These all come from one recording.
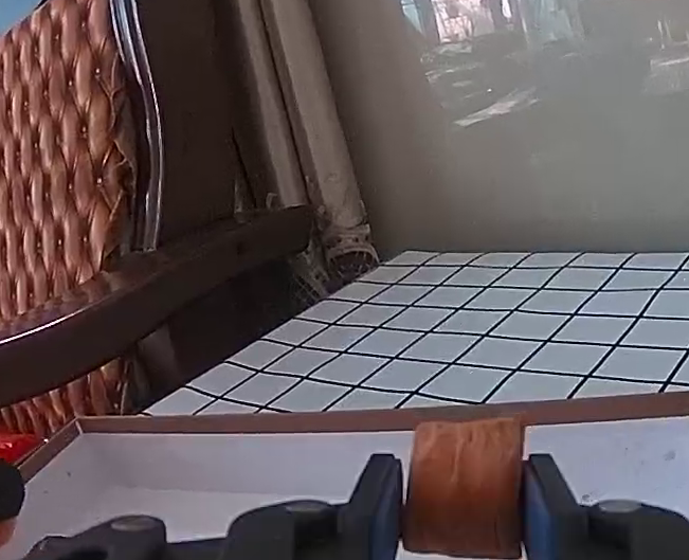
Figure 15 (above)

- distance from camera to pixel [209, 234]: 70.0 centimeters
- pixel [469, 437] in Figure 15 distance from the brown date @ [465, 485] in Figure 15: 1.0 centimeters
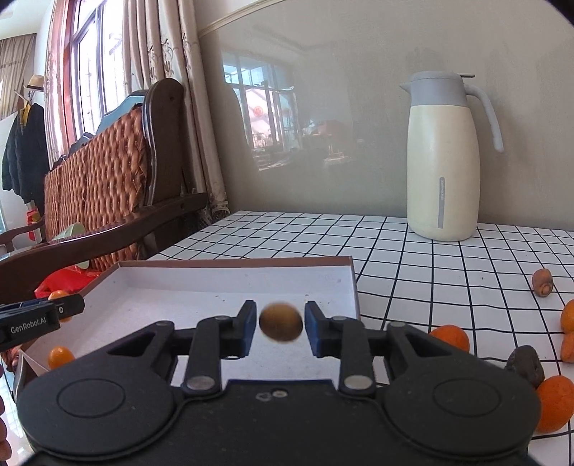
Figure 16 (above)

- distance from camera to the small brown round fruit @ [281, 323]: 12.5 centimeters
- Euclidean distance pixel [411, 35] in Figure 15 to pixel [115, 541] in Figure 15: 66.4 centimeters
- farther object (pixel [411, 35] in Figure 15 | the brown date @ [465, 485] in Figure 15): pixel [411, 35] in Figure 15
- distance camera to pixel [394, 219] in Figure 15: 79.0 centimeters
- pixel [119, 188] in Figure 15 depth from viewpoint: 70.8 centimeters
